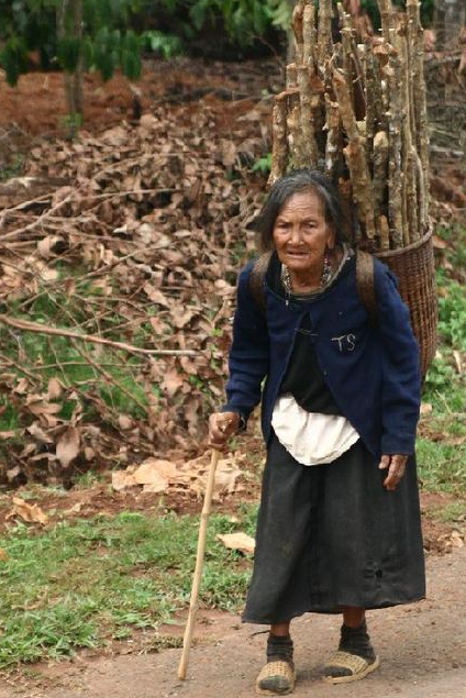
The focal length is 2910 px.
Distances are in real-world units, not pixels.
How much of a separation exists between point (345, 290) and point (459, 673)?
1.36 metres

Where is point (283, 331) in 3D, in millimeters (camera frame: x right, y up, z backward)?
(152, 53, -8845)

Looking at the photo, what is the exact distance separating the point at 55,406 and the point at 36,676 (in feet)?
15.7

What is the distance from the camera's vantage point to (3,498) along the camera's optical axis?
13050 millimetres

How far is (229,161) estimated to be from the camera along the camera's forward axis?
62.7 feet

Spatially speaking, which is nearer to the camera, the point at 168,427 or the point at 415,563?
the point at 415,563

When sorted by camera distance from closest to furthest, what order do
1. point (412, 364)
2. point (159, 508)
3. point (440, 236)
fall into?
point (412, 364)
point (159, 508)
point (440, 236)

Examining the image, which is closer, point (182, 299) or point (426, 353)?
point (426, 353)

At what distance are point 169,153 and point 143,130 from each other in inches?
38.0

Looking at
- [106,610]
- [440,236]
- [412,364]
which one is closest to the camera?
[412,364]

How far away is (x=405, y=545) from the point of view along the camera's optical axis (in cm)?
888

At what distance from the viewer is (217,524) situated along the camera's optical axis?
39.5 ft

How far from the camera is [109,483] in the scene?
13.5m

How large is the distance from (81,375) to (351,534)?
6.74m

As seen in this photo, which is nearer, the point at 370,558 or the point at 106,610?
the point at 370,558

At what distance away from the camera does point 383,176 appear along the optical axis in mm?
9744

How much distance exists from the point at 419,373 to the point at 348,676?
1008 mm

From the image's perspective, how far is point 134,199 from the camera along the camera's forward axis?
1804 centimetres

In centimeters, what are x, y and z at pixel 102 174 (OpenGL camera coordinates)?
(-81, 109, -1812)

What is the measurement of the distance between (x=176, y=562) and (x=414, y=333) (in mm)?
2117

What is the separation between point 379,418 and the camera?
8.79 metres

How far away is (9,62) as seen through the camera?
61.7 ft

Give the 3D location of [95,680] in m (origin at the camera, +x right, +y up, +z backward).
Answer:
(-0.44, -1.07, -9.35)
